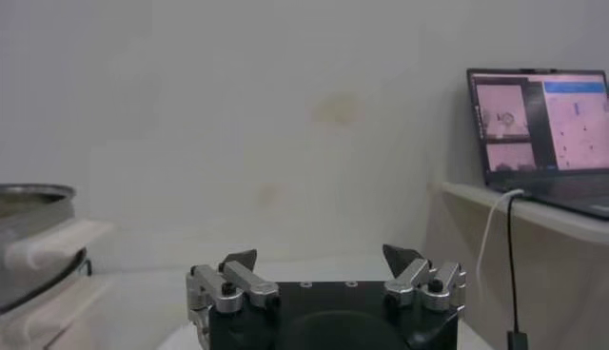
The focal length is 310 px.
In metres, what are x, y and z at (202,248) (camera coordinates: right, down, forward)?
(-0.220, 0.142, 0.655)

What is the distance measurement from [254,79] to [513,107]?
544 mm

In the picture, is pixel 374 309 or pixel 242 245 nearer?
pixel 374 309

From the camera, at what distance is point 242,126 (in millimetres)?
631

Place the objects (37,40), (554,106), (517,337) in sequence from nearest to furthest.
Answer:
(517,337) → (37,40) → (554,106)

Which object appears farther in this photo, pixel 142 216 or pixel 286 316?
pixel 142 216

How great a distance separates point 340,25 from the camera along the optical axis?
62.8 centimetres

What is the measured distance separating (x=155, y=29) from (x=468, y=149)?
27.48 inches

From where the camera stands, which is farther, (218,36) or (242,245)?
(242,245)

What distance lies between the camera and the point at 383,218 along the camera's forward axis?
708mm

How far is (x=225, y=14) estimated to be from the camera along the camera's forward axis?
59.1cm

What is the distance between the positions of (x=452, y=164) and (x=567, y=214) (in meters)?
0.294

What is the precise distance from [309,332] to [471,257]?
2.476 ft

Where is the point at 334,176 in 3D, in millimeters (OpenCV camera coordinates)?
(59, -10, 677)

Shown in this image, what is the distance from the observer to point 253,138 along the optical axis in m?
0.638

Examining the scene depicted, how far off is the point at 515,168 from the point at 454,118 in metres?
0.162

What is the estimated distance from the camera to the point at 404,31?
2.135ft

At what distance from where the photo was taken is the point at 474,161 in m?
0.721

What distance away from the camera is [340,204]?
2.259ft

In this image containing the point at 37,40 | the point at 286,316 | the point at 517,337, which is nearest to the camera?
the point at 286,316

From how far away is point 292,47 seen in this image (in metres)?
0.621

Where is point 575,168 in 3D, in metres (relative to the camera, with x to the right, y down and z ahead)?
(0.570, -0.026, 0.660)

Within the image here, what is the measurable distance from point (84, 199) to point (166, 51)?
0.327 meters
